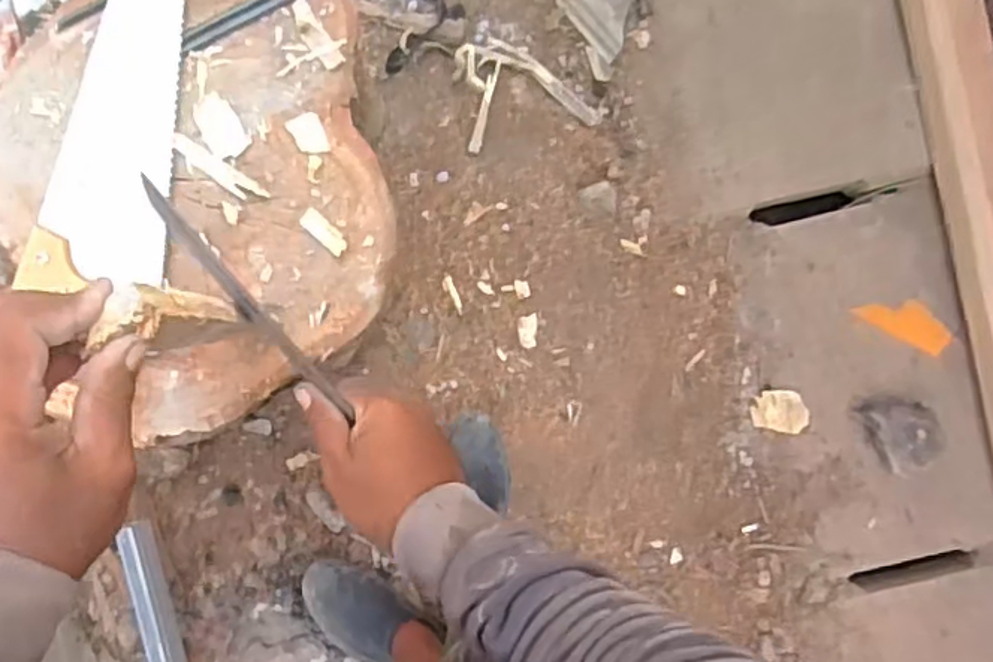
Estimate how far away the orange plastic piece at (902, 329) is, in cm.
135.2
